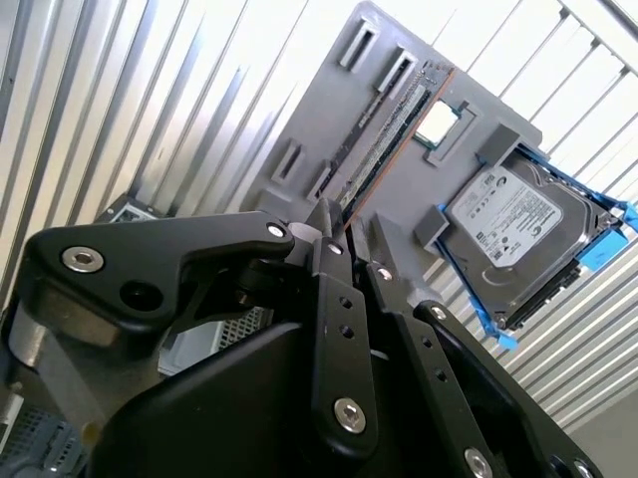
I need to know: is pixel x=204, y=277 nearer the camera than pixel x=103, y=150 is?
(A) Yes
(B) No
(A) Yes
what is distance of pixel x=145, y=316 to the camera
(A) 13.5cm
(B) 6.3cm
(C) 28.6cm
(B) 6.3cm
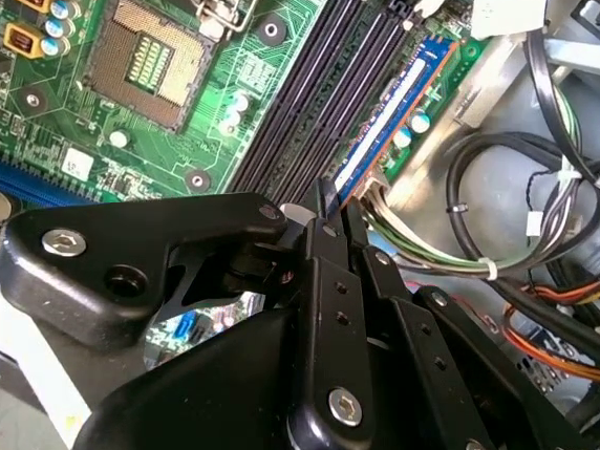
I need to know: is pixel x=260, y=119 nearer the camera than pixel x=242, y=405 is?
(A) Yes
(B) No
(B) No
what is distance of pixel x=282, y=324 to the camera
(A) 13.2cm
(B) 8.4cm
(B) 8.4cm
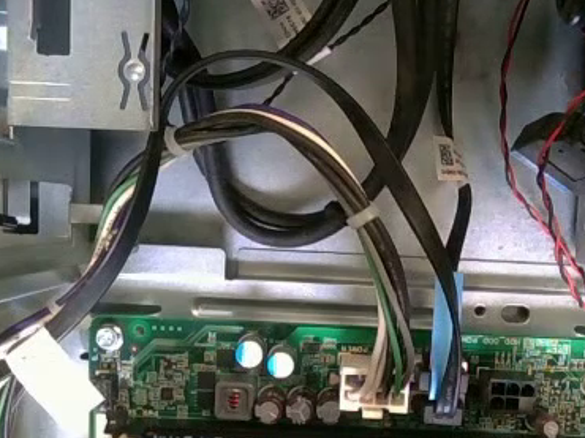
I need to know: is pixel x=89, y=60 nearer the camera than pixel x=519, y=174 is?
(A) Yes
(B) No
(A) Yes
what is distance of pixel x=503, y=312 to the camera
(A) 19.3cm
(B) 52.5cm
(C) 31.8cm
(A) 19.3cm
